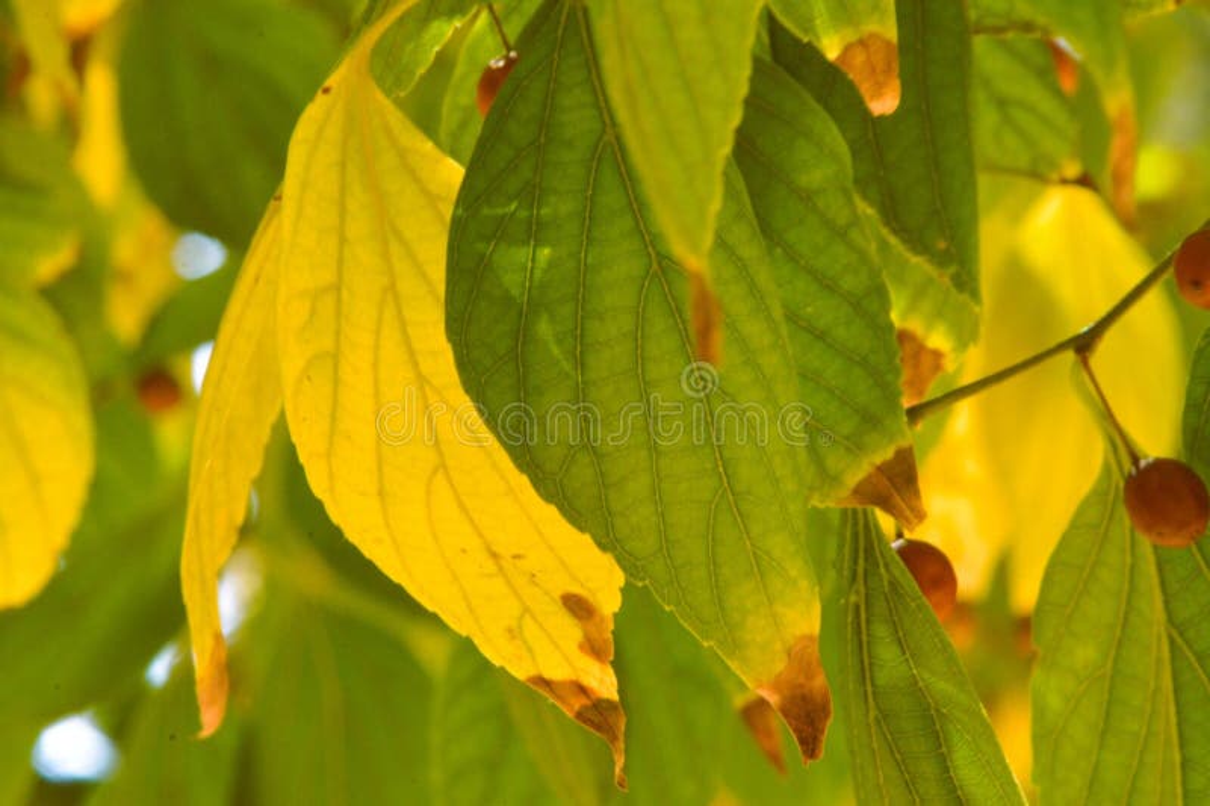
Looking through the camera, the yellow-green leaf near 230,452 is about 257 mm away.
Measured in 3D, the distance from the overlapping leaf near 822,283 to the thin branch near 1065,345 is 36 mm.
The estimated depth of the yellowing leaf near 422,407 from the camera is 244 mm.
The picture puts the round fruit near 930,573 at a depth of 287 mm.
